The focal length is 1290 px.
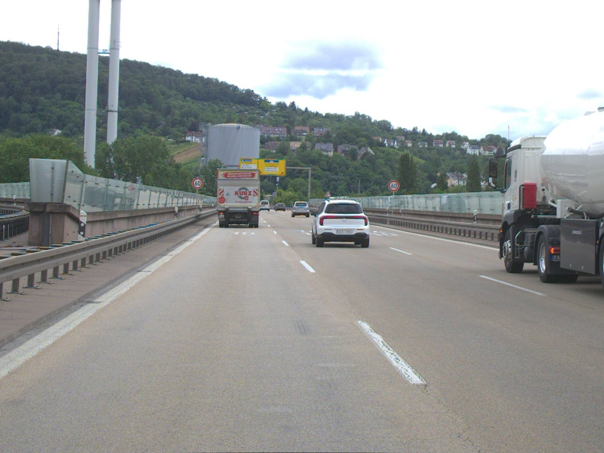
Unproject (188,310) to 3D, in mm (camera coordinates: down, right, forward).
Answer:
(1178, -1595, 18175)

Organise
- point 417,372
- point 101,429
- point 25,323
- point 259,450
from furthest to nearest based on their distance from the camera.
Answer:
point 25,323 > point 417,372 > point 101,429 > point 259,450

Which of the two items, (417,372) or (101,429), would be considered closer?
(101,429)

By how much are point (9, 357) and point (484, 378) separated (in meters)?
4.57

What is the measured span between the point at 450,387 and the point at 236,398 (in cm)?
184

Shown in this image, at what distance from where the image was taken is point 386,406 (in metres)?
9.82

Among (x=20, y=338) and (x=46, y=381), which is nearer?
(x=46, y=381)

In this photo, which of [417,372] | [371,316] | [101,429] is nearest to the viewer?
[101,429]

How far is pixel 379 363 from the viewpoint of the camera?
40.6ft

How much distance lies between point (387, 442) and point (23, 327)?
7189 millimetres

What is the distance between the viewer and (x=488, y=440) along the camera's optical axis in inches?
331

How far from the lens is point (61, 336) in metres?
14.5

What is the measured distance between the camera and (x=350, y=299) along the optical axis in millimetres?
20649

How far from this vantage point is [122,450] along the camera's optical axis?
800 centimetres

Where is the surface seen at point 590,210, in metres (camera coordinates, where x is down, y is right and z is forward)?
(-0.28, 5.17, 23.27)

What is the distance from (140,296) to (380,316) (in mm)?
4725

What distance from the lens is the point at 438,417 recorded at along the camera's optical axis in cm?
930

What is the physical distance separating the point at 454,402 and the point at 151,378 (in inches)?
109

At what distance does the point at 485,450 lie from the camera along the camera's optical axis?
804 cm

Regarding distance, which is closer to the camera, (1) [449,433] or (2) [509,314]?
(1) [449,433]

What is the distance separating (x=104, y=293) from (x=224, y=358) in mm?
8822

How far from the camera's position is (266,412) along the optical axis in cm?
948

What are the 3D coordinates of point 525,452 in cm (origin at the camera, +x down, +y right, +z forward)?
(138, 137, 797)
